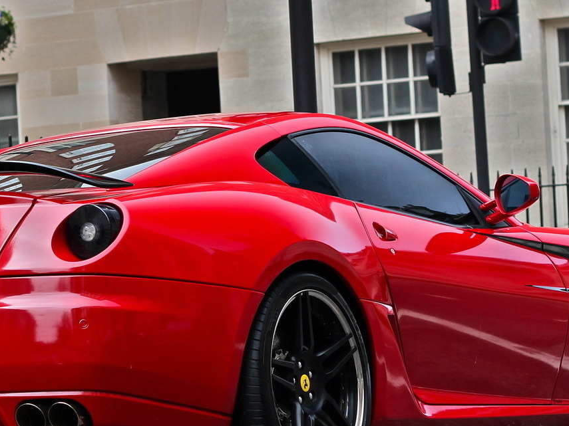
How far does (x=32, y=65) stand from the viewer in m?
23.0

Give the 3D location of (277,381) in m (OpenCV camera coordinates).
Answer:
(-0.02, 0.54, 5.73)

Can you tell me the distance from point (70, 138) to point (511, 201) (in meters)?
1.86

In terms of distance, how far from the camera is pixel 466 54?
2100 centimetres

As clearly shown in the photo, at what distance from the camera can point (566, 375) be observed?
23.4 ft

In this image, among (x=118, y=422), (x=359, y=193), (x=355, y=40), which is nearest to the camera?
(x=118, y=422)

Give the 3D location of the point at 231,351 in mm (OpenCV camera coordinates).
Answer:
(-164, 432, 5541)

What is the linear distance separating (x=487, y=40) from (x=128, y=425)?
915 centimetres

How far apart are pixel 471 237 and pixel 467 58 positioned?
14.6 meters

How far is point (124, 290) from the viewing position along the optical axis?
17.4 feet

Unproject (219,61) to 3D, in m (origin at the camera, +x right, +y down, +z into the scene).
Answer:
(-0.81, -1.89, 22.12)

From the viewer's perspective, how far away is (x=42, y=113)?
22926 millimetres

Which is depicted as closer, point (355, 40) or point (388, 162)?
point (388, 162)

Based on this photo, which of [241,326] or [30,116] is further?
[30,116]

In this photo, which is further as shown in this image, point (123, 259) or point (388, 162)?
point (388, 162)

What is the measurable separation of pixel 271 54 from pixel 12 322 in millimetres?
16771

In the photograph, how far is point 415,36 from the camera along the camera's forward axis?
844 inches

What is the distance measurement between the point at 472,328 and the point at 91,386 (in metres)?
1.87

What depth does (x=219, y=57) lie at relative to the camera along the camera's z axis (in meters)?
22.1

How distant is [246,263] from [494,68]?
1553 cm

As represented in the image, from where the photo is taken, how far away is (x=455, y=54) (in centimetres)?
2108

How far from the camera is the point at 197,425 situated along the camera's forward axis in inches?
215

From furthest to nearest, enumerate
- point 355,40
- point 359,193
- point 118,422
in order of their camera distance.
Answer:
point 355,40 → point 359,193 → point 118,422
